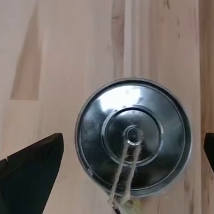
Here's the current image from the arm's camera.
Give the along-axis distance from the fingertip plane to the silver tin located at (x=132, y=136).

0.017 m

